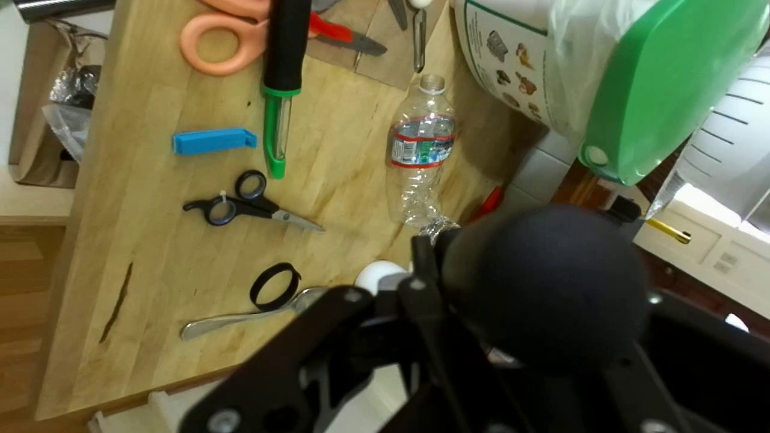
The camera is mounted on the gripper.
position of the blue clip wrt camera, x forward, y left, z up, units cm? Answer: (33.3, 14.1, 5.8)
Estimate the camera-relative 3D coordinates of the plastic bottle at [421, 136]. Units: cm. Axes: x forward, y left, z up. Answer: (47.2, -3.6, 8.8)
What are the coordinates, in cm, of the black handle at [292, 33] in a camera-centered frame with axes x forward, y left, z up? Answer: (31.8, 6.9, 13.3)
